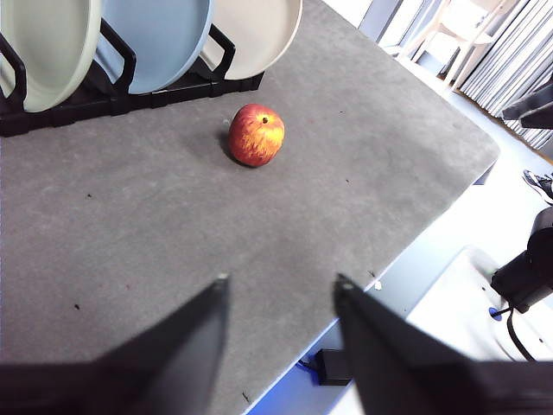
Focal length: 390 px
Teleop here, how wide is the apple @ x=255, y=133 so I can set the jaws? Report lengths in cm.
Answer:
Roughly 6.9 cm.
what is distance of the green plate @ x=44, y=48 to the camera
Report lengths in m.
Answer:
Roughly 0.417 m.
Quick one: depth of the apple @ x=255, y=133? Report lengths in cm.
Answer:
Roughly 47.8 cm.
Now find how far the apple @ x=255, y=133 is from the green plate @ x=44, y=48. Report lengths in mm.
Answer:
Roughly 240 mm.
